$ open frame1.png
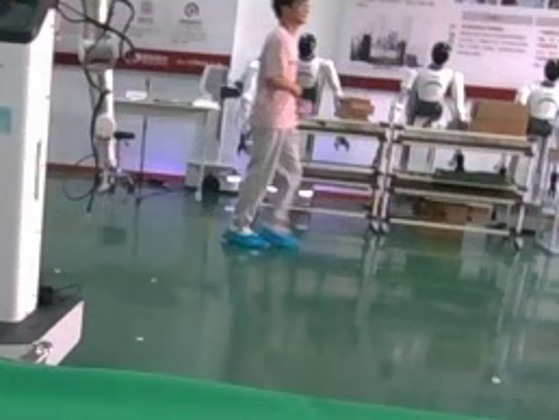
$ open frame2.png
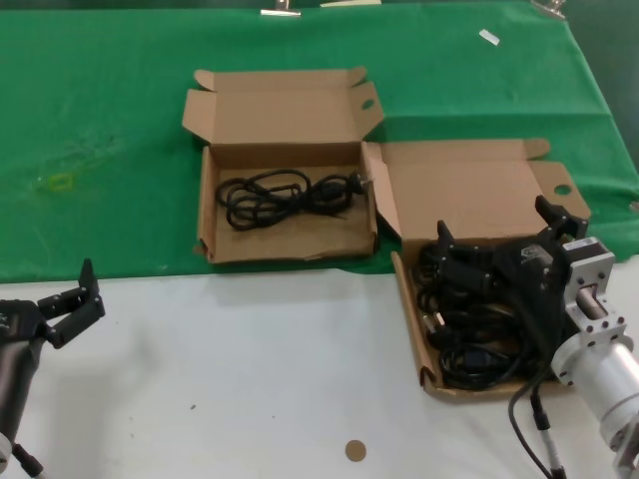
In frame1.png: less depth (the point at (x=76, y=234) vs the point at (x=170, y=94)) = point at (x=76, y=234)
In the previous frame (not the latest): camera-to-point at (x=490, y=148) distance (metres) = 5.91
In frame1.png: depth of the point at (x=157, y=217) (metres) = 5.61
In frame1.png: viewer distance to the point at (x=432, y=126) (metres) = 6.00
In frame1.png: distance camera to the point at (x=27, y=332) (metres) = 2.50
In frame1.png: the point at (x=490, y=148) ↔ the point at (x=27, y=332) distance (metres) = 4.07
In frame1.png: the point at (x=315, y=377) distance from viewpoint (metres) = 3.17
